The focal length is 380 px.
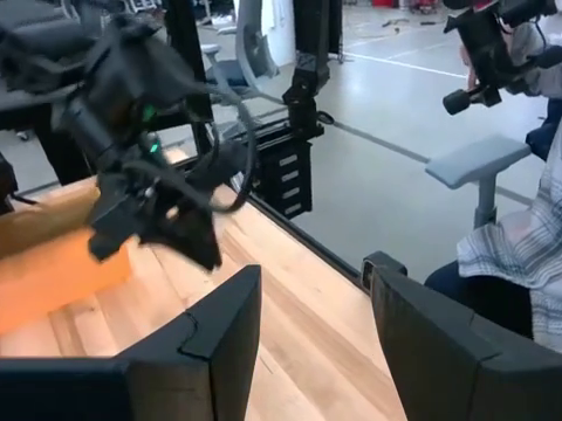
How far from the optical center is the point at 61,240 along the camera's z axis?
0.594 meters

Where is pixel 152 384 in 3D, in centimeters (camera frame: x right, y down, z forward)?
(-1.4, 1.9, 4.0)

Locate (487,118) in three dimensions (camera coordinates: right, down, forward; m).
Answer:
(1.425, -0.633, 2.599)

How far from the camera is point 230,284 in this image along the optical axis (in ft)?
0.301

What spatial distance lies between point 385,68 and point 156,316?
3741mm

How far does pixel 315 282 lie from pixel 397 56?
13.255 ft

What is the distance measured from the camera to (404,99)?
3000mm

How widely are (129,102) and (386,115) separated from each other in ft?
8.860

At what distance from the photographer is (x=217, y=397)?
6.4cm

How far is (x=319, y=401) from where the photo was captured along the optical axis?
0.359 m

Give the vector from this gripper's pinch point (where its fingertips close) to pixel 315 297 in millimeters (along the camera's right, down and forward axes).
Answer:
(32, 88, 358)

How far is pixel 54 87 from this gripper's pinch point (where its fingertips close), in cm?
30.1

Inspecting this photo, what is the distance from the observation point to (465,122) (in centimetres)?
257.4

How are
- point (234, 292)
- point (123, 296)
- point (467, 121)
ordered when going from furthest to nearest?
point (467, 121)
point (123, 296)
point (234, 292)

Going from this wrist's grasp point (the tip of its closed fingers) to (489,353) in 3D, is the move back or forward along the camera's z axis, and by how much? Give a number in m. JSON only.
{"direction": "back", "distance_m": 0.050}

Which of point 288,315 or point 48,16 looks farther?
point 288,315

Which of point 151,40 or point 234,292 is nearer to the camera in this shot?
point 234,292

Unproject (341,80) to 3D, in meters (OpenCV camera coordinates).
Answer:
(0.556, -1.203, 3.502)

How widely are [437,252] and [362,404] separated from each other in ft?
4.604

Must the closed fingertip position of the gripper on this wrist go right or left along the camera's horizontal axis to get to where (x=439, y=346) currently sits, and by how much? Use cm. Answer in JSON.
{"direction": "right", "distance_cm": 1.8}

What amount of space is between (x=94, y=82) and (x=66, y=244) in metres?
0.365

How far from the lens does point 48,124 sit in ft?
2.684

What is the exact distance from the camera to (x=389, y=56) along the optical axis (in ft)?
13.071

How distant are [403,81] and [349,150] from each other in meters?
1.351

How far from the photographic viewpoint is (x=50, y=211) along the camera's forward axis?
23.17 inches

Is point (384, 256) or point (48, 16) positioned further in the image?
point (384, 256)

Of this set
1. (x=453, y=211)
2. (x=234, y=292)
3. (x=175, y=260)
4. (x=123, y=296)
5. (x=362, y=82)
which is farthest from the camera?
(x=362, y=82)
